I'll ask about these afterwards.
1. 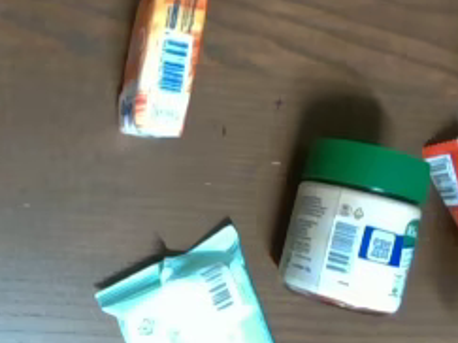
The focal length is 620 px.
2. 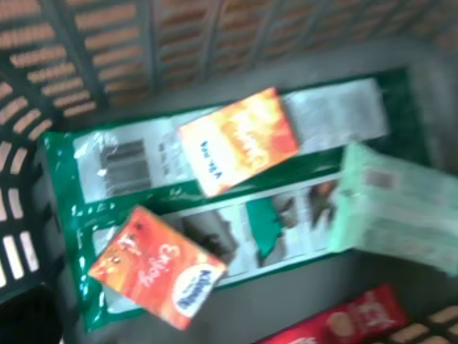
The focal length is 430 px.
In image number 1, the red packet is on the right.
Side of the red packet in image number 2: left.
